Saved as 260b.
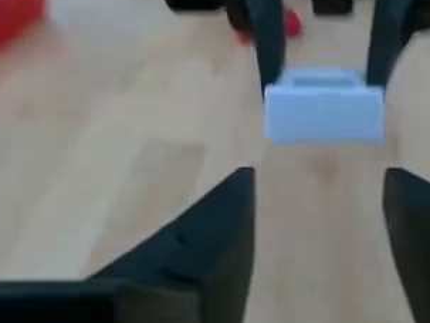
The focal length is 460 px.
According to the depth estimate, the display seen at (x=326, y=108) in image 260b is 0.13 m from the camera.
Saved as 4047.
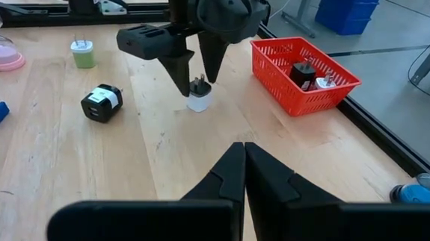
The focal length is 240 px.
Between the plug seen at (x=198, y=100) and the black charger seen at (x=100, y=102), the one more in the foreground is the black charger.
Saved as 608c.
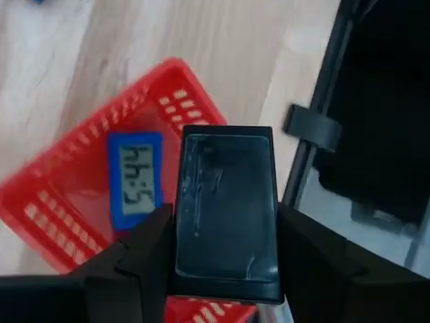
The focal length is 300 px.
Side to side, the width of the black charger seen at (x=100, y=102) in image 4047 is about 0.05 m.
